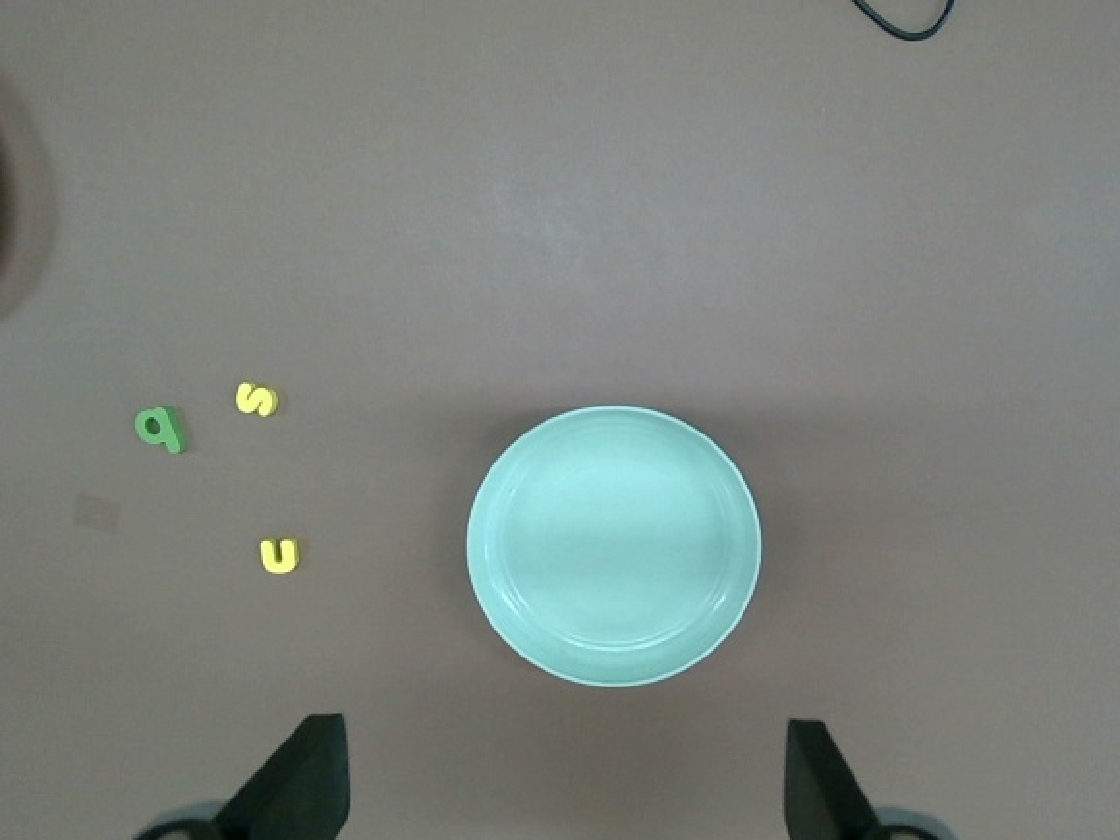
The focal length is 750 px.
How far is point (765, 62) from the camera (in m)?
0.468
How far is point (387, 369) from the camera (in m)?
0.504
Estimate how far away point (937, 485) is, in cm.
52.4
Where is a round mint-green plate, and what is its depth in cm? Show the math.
Pixel: (615, 522)
Opposite edges: (468, 546), (759, 546)
Size in the image = 759 - 468 = 291 px
Actual size: about 19.8 cm
Distance = focal length * actual size / size in the image = 750 * 19.8 / 291 = 51.0 cm
